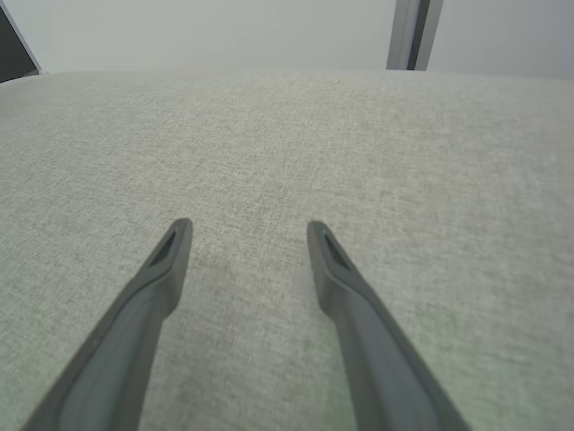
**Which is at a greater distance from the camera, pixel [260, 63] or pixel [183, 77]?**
Pixel [260, 63]

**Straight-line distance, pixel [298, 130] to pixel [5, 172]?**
19.8 cm

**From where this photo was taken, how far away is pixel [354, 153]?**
16.0 cm

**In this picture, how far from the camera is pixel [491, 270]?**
10.8 cm

